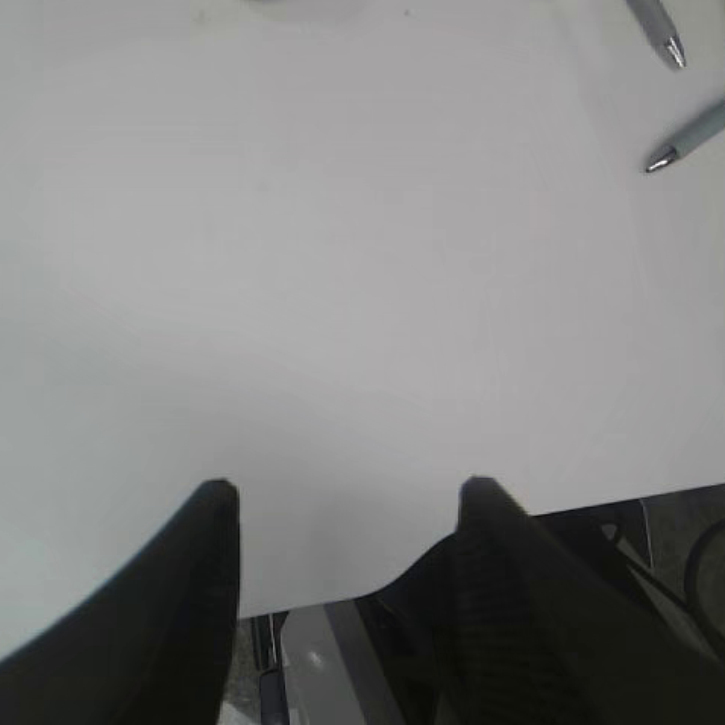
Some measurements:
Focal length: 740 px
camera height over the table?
roughly 14.3 inches
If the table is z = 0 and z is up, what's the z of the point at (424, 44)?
roughly 0.0 inches
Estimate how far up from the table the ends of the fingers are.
roughly 9.6 inches
